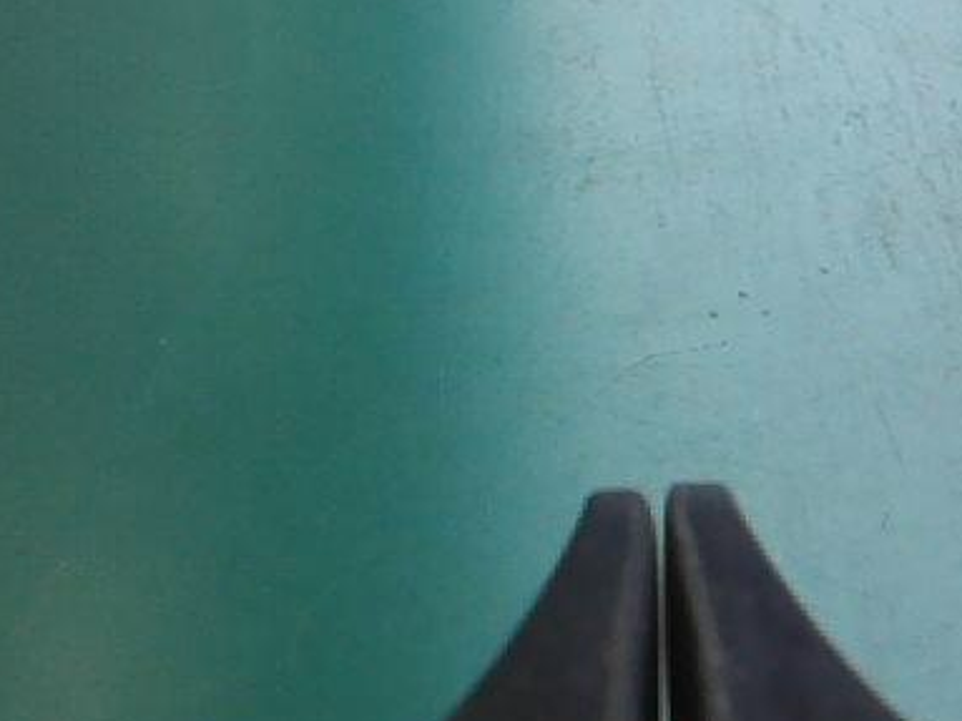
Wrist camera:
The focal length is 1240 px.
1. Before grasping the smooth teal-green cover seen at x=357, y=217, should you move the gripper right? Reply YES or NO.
NO
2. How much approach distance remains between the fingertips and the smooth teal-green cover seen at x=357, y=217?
about 30.7 cm
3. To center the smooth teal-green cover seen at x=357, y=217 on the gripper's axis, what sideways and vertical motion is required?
9.9 cm left, then 7.0 cm down
